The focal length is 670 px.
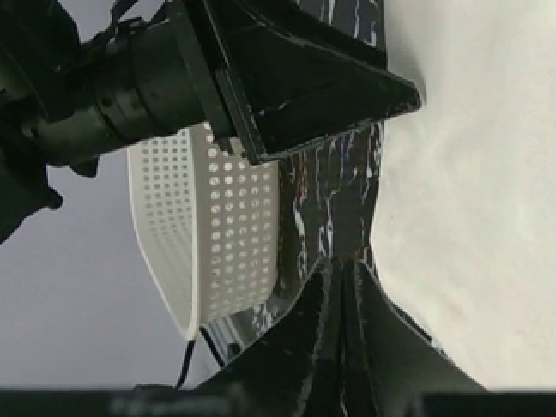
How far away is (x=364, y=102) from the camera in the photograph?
31.6 centimetres

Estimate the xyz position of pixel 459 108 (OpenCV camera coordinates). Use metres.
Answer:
(0.085, -0.047, 0.307)

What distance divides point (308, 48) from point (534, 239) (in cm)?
13.0

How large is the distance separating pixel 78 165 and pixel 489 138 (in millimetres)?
220

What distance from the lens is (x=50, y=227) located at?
2.963 ft

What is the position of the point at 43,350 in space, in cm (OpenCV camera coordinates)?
(-32.1, 19.6, 97.6)

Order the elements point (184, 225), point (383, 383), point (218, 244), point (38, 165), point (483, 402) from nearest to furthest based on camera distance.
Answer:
point (483, 402)
point (383, 383)
point (38, 165)
point (218, 244)
point (184, 225)

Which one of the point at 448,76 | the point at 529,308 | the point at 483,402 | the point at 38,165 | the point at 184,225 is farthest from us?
the point at 184,225

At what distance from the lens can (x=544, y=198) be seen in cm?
26.6

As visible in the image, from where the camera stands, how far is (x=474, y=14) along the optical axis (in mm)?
282

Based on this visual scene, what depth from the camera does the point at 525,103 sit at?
266 millimetres

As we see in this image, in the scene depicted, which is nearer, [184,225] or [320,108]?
[320,108]

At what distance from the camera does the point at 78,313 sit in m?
0.97

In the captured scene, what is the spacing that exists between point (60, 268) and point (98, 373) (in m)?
0.19

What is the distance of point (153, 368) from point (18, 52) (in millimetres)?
810

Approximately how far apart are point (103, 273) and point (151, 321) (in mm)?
112

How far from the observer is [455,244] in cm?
32.9

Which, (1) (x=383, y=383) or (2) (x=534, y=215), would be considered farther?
(2) (x=534, y=215)

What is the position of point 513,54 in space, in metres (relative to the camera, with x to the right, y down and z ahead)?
(0.097, -0.063, 0.264)

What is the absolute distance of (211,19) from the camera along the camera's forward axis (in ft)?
0.96

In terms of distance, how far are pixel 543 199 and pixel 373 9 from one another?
0.20m

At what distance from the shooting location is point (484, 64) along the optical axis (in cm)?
28.3

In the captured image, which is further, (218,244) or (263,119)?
(218,244)
